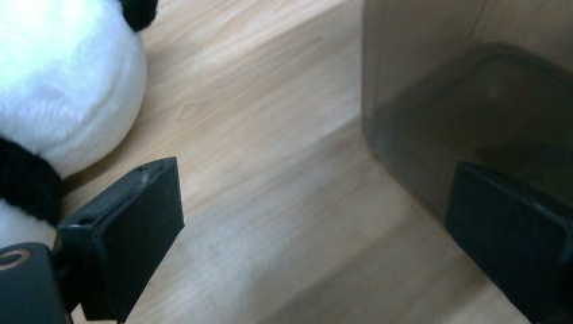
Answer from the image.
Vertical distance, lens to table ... 5 in
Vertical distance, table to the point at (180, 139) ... 0 in
